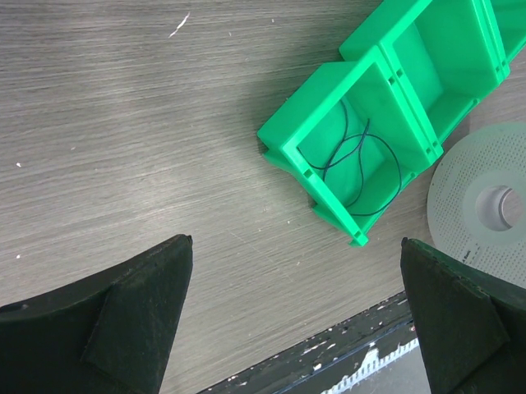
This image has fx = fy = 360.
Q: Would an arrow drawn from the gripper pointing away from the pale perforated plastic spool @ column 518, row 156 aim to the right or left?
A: left
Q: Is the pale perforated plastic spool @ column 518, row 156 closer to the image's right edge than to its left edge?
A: yes
